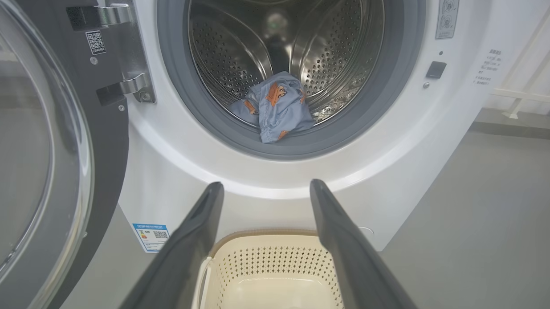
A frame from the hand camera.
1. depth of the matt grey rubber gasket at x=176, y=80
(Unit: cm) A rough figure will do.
~27 centimeters
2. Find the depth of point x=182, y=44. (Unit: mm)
~245 millimeters
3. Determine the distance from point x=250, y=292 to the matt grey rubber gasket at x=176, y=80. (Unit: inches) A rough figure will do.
~17 inches
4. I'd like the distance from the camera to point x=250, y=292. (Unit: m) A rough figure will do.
~0.45 meters
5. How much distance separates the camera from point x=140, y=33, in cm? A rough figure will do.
~23 centimeters
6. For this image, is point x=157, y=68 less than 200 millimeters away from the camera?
no
